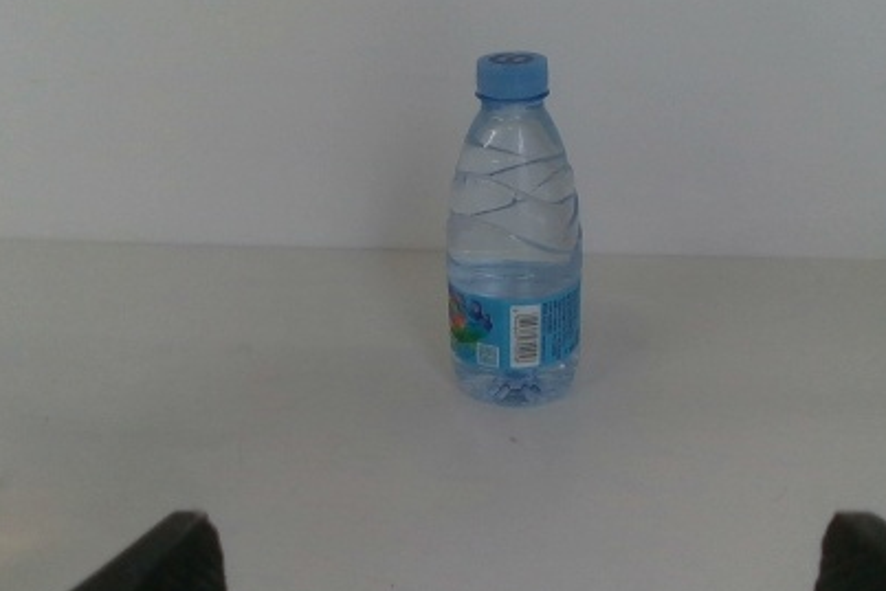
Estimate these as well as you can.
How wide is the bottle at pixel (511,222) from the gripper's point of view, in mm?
62 mm
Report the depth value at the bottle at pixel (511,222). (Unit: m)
0.452 m
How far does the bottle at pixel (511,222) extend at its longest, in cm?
16.8 cm
